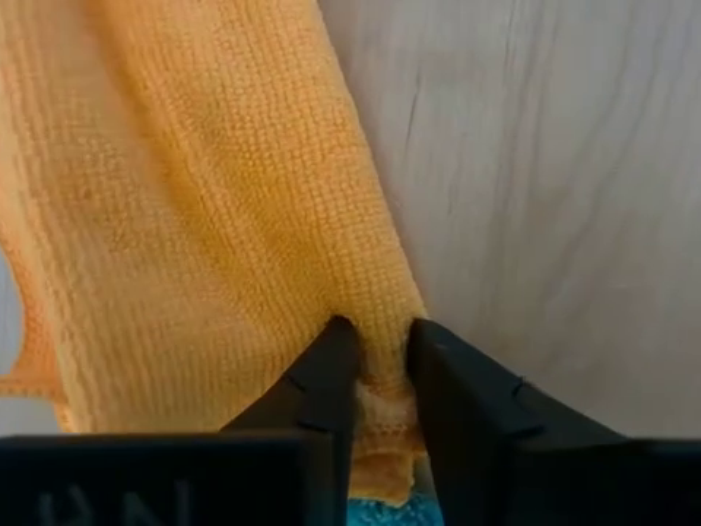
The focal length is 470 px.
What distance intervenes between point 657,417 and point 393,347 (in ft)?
0.153

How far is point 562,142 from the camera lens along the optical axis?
3.37 inches

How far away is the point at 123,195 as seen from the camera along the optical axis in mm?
103

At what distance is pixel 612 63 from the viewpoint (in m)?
0.082

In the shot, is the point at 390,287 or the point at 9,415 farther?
the point at 9,415

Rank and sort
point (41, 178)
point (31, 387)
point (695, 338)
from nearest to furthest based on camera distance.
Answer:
1. point (695, 338)
2. point (41, 178)
3. point (31, 387)

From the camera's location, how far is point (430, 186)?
0.296ft

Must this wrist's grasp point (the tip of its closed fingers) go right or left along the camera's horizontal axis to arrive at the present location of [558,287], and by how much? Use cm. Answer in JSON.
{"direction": "right", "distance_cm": 3.0}

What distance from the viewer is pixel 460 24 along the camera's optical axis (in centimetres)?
8.8

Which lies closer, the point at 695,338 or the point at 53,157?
the point at 695,338

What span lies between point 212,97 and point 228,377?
2.38 inches

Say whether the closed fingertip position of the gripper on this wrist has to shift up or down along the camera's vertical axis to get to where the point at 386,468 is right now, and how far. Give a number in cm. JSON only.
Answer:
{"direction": "down", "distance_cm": 2.2}

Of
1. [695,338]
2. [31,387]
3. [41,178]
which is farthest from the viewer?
[31,387]

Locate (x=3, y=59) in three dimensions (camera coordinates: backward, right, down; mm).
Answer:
(-99, -74, -44)

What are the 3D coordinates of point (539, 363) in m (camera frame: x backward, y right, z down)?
(-0.085, 0.034, 0.018)

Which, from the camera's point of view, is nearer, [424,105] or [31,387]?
[424,105]

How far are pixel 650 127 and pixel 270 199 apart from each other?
0.234 feet

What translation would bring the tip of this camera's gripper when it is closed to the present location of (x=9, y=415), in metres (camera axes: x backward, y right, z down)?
(-0.017, -0.102, 0.022)

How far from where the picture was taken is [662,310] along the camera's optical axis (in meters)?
0.080

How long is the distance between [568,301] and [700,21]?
50 mm

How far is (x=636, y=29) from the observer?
8.0 cm

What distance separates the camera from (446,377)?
8.0cm

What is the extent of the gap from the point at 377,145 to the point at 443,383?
1.84 inches

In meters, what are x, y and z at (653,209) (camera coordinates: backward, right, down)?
(-0.084, 0.053, -0.009)

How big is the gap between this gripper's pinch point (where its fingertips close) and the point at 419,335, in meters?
0.017

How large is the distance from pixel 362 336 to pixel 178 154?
0.057 metres

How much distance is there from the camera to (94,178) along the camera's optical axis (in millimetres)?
101
